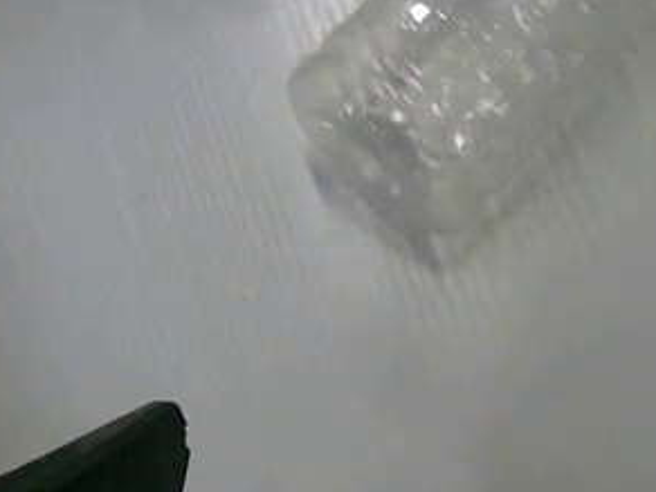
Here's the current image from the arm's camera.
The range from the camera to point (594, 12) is 0.279 m.
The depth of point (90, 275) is 0.282 m.
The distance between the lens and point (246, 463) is 0.267 m.
